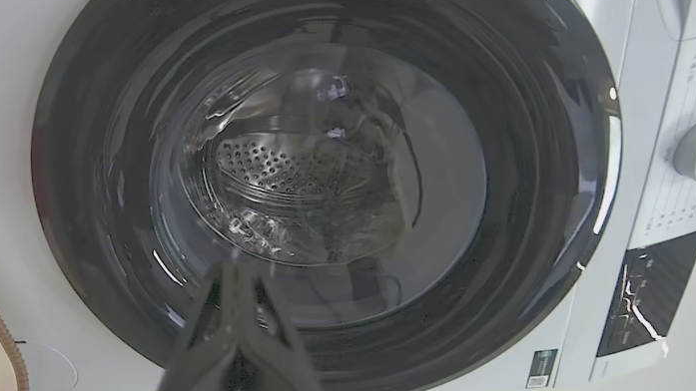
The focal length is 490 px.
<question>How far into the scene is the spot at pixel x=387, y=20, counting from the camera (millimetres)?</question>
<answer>Depth: 360 millimetres.</answer>
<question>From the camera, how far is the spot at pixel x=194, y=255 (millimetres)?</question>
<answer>I'd say 469 millimetres.</answer>
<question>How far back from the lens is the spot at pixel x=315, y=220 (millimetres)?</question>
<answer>Its depth is about 487 millimetres.</answer>
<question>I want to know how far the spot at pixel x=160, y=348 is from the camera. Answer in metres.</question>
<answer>The depth is 0.479 metres.</answer>
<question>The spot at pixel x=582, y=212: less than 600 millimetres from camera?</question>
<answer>Yes.</answer>
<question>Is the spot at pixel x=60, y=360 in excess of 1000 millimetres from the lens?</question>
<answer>No.</answer>
